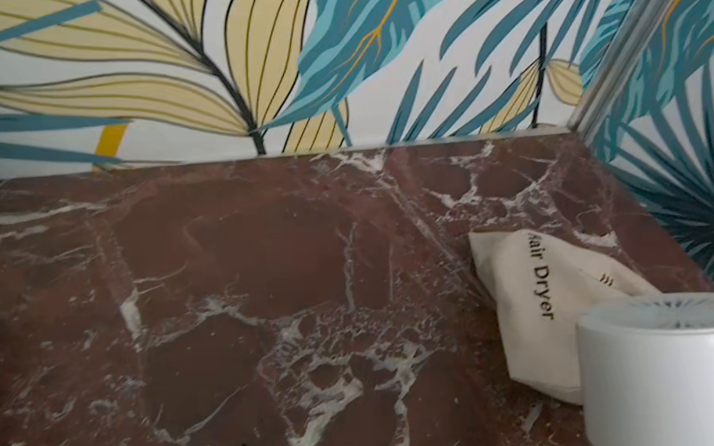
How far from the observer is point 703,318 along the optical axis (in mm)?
156

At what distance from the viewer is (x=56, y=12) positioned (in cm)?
44.2

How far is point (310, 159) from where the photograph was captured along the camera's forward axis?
0.602 metres

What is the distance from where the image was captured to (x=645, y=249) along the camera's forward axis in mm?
638

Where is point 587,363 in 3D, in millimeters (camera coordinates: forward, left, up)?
(167, -77, -43)

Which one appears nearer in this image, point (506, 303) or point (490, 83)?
point (506, 303)

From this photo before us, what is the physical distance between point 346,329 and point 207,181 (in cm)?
20.5

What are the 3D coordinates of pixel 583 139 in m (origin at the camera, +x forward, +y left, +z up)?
(0.836, -0.381, 0.131)

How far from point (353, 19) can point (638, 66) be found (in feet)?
1.549

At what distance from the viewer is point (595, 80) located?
789 millimetres

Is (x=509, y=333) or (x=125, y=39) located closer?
(x=509, y=333)

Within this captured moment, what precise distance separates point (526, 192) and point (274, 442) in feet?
1.411

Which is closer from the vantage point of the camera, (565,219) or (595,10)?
(565,219)

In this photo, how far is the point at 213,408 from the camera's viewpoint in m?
0.397

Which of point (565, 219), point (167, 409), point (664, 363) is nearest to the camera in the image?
point (664, 363)

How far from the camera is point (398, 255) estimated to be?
0.535 m

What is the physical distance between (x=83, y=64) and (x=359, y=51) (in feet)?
0.866

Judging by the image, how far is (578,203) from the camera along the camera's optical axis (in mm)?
670

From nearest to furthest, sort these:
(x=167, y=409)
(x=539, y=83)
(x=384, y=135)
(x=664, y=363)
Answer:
(x=664, y=363)
(x=167, y=409)
(x=384, y=135)
(x=539, y=83)

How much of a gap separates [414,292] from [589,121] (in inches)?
19.69

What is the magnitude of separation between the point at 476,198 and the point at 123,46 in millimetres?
396

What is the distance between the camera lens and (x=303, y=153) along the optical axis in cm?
64.6

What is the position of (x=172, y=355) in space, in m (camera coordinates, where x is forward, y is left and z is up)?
(0.418, 0.135, -0.093)
